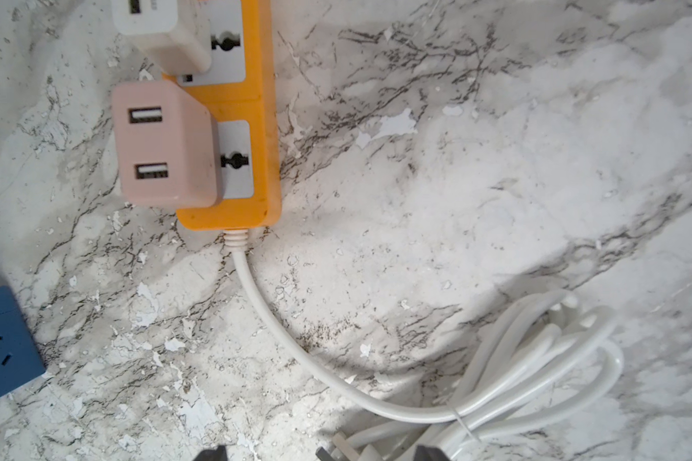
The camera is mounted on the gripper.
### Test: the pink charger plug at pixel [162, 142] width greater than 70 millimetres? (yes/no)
no

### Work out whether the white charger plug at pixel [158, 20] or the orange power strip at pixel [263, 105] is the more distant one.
the orange power strip

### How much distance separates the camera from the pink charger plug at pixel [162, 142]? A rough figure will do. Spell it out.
one hundred twenty-five millimetres

